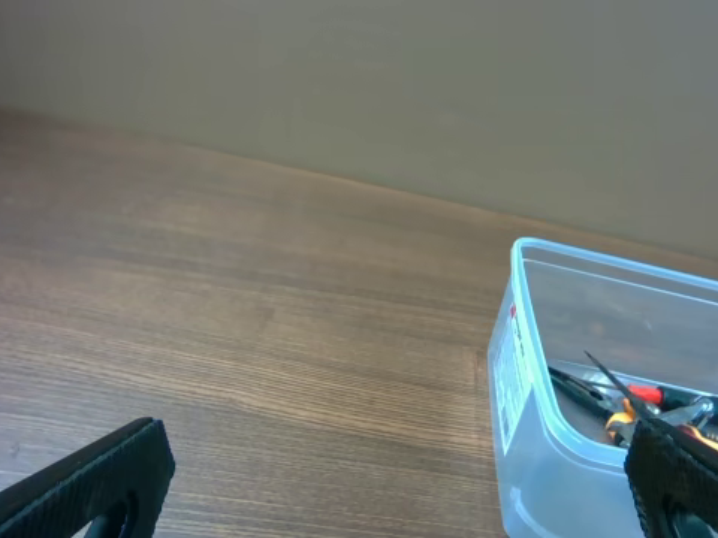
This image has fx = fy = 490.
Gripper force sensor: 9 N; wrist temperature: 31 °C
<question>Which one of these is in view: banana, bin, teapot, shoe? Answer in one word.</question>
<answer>Bin</answer>
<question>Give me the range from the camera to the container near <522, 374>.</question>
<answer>I'd say 25.0cm.</answer>
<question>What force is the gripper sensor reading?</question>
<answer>9 N</answer>
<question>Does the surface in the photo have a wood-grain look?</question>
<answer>Yes, the surface has a brown wood-grain pattern.</answer>
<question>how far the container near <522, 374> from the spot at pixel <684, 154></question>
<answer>Best guess: 46.2cm.</answer>
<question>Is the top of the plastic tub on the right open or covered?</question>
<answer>Open, with no lid on</answer>
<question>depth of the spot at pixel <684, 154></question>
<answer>Its depth is about 54.3cm.</answer>
